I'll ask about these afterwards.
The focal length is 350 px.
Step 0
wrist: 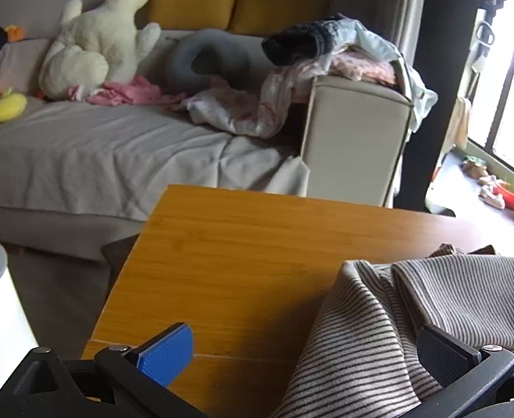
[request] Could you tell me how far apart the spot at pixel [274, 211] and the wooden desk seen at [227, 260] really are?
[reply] Around 0.119 meters
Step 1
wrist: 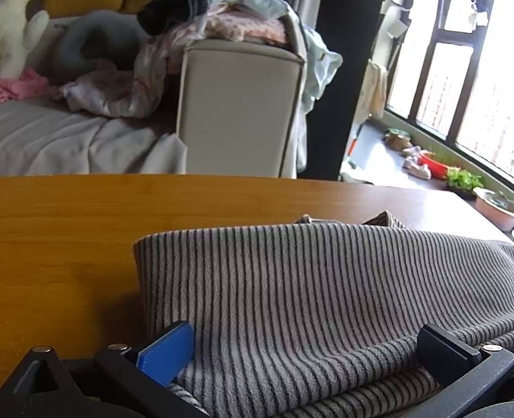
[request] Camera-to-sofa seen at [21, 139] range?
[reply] Around 0.666 meters
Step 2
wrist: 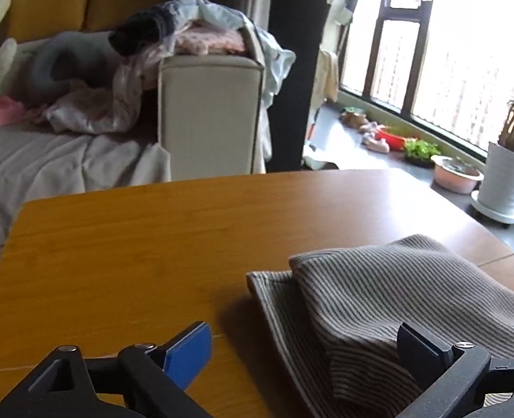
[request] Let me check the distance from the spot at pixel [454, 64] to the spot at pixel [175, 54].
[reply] Around 2.409 meters
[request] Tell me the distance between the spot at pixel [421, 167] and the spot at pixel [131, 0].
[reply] Around 2.079 meters
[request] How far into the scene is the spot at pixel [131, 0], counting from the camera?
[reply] Around 1.211 meters
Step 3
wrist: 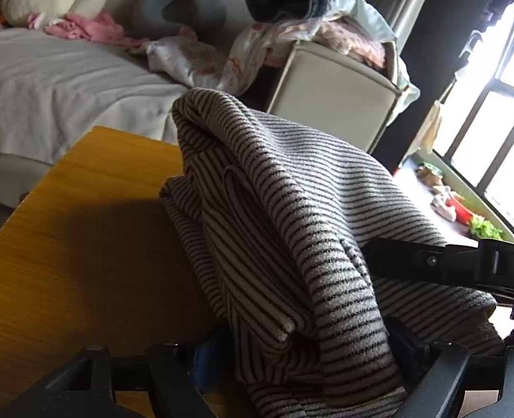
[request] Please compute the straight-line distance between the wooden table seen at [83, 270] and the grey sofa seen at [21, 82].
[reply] Around 0.716 meters
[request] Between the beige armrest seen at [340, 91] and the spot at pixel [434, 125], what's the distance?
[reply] Around 1.104 meters
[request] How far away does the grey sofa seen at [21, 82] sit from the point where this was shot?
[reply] Around 0.625 meters
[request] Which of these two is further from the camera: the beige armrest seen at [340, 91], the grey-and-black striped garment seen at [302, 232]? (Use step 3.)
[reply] The beige armrest
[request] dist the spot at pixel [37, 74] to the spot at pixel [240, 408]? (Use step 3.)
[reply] Around 0.813 meters
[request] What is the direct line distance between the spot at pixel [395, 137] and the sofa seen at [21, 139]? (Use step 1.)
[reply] Around 2.899 meters
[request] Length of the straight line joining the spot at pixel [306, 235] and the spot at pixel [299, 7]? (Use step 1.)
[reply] Around 1.023 meters
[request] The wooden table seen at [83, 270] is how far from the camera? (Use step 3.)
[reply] Around 0.166 meters
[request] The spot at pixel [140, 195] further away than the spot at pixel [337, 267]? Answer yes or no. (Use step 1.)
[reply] Yes
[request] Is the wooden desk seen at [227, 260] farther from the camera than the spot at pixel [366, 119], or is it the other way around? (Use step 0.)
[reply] The spot at pixel [366, 119]
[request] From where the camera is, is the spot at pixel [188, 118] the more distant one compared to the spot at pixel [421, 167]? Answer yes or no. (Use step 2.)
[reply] No
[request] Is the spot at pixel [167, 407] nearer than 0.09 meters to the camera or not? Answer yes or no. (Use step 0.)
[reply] Yes
